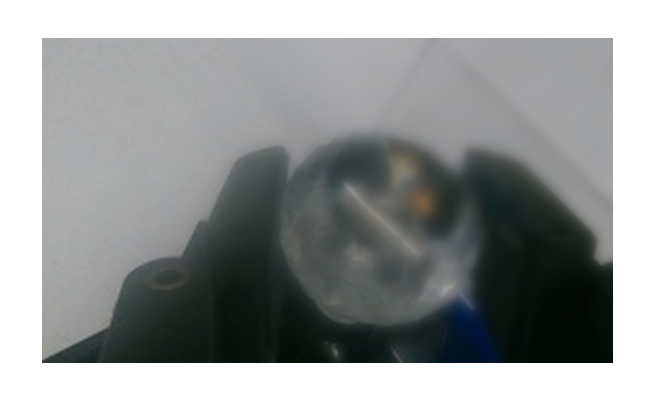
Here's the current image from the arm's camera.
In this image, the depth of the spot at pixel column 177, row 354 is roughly 2 inches.
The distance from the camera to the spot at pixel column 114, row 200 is 7 inches.
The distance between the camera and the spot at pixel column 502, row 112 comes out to 8 inches.
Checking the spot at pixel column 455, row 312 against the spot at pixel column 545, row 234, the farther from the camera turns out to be the spot at pixel column 455, row 312.
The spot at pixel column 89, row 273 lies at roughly 7 inches from the camera.
